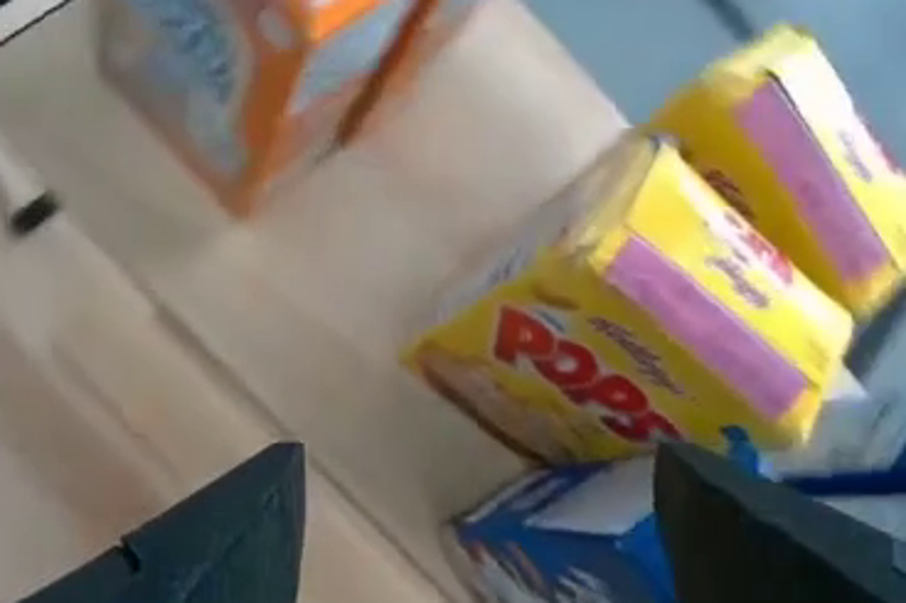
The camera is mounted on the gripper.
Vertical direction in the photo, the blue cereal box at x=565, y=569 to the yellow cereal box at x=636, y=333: up.
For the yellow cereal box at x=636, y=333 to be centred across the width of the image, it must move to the left.
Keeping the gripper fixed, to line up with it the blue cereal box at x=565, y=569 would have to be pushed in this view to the left.
